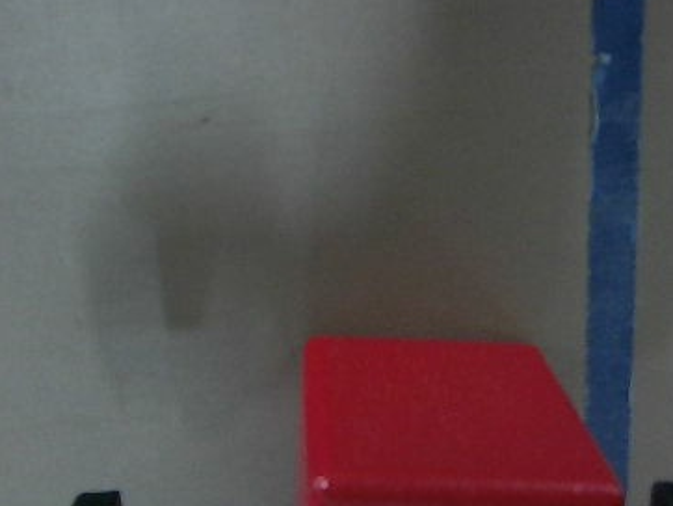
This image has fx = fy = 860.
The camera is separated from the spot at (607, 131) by 7 in.
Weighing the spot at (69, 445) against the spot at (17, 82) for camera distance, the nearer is the spot at (17, 82).
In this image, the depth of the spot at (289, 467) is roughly 8 in.
